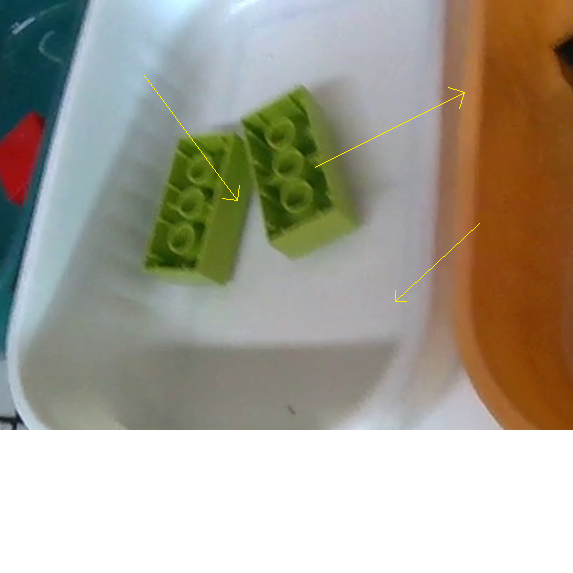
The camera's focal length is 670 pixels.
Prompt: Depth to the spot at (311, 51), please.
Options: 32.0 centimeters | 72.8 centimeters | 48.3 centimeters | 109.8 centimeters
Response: 32.0 centimeters

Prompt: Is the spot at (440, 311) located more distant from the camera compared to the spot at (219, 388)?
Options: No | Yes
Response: No

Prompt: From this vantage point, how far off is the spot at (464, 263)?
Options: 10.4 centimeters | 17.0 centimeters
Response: 17.0 centimeters

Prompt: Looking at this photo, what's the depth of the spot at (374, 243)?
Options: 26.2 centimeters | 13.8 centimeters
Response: 26.2 centimeters

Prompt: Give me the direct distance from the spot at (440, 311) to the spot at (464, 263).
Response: 1.5 centimeters

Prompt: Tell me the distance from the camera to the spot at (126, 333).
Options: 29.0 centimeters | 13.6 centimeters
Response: 29.0 centimeters

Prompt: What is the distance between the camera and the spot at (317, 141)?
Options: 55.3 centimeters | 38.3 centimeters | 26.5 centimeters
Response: 26.5 centimeters

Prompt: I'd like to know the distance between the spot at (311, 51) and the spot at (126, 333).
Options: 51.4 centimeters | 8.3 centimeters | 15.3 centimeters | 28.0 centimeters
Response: 15.3 centimeters

